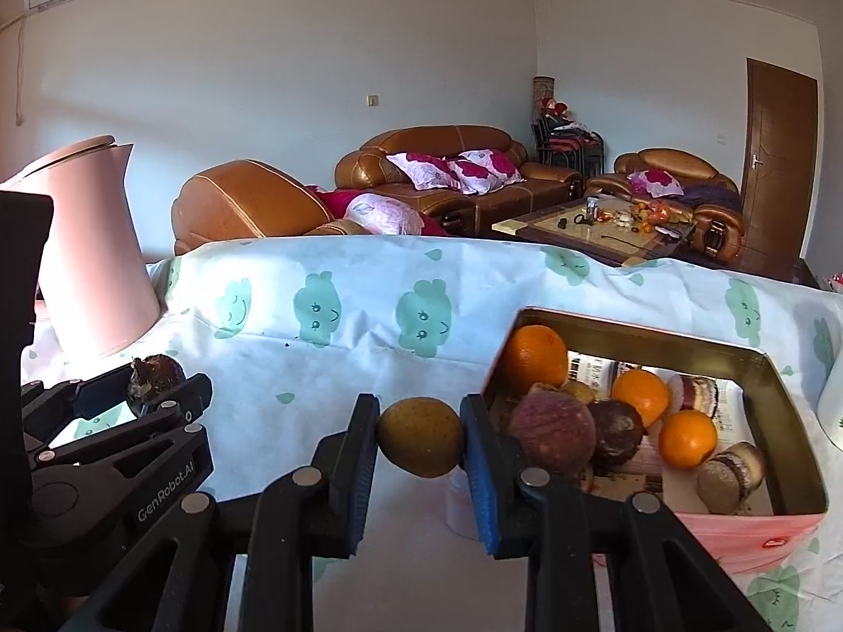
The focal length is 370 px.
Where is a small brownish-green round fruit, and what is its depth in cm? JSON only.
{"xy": [420, 435], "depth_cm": 10.2}
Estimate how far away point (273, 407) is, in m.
0.234
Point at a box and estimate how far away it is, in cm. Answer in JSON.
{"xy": [660, 350], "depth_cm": 22.1}
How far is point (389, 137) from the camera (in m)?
2.575
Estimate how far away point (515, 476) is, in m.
0.077
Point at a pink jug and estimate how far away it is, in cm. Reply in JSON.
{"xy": [96, 287], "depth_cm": 26.6}
